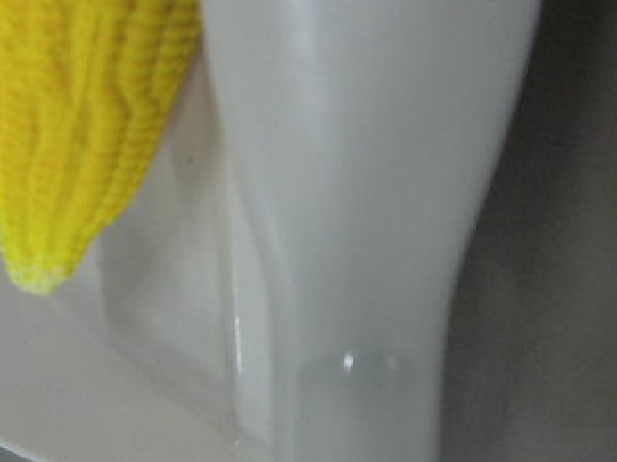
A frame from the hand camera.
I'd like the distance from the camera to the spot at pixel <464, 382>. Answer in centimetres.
The spot at pixel <464, 382> has a depth from the camera of 19.1cm.
